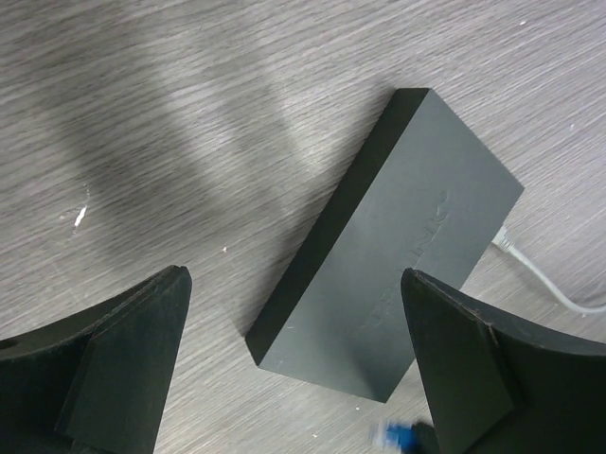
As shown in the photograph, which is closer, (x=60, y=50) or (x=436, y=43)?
(x=60, y=50)

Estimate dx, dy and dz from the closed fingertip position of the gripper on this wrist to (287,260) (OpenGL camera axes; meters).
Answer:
(-0.006, 0.001, -0.050)

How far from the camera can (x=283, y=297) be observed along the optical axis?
19.1cm

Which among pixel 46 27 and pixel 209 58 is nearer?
pixel 46 27

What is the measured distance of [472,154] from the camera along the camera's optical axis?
0.640ft

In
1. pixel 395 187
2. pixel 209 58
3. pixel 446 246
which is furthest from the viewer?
pixel 446 246

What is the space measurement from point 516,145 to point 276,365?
0.672 ft

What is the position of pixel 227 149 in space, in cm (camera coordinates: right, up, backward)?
(-3.4, 3.6, -16.8)

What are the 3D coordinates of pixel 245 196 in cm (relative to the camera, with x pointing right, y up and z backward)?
(-2.8, 1.6, -17.8)

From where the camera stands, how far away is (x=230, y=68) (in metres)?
0.158

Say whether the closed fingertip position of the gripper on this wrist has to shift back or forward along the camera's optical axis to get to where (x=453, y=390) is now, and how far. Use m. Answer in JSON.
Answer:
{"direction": "back", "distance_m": 0.049}

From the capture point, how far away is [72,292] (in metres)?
0.160

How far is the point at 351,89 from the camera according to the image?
0.183 m

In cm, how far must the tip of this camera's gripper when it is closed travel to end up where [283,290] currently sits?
4.7

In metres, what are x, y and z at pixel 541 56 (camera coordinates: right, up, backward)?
(0.146, 0.107, -0.226)

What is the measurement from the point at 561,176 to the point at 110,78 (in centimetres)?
29.5

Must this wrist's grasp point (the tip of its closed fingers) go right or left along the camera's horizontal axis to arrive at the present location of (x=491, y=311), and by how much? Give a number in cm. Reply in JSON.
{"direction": "right", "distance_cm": 5.2}

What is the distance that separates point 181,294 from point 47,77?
0.093 metres

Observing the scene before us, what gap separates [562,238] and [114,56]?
1.084ft

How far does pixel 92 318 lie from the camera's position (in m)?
0.090

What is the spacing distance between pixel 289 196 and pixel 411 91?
0.079 m

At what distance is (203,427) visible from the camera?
0.694ft

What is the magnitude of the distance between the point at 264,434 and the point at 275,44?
222 mm

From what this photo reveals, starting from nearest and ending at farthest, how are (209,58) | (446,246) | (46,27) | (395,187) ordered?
(46,27) → (209,58) → (395,187) → (446,246)

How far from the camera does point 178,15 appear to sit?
0.473ft

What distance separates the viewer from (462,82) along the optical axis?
209 mm

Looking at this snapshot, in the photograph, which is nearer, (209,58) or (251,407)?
(209,58)
